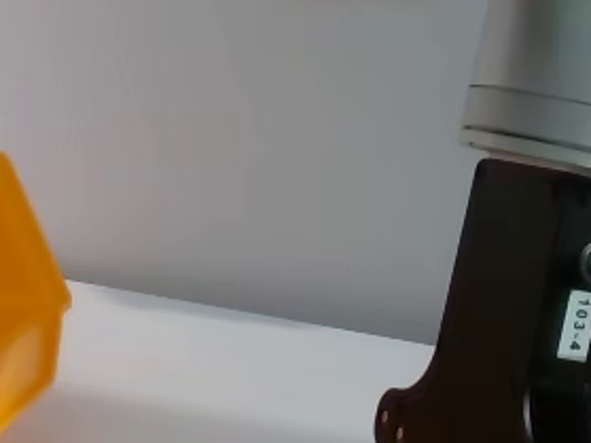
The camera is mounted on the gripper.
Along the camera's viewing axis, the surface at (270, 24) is 79.2 centimeters out.
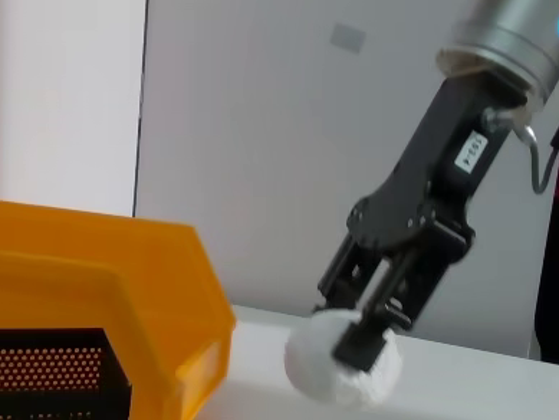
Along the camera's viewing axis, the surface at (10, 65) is 65.5 centimeters out.
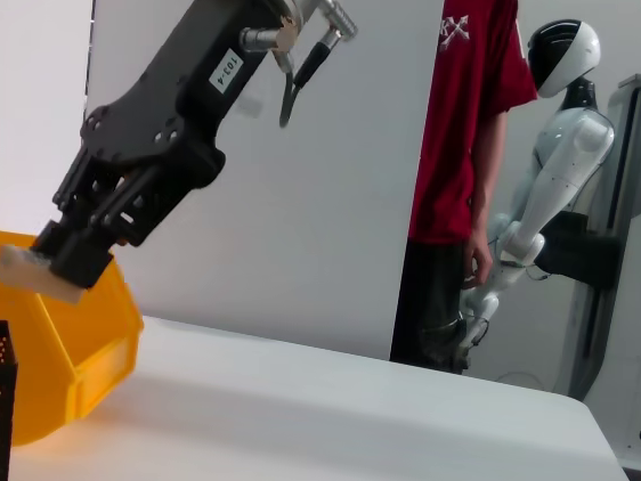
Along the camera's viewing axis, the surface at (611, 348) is 183.3 centimeters out.
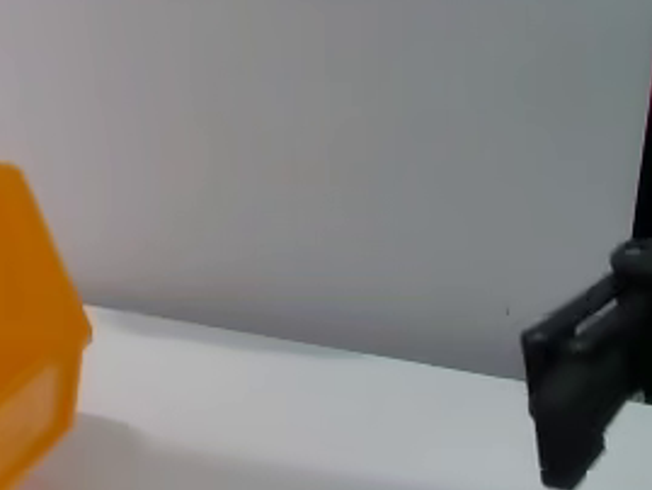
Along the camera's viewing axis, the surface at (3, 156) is 85.0 centimeters out.
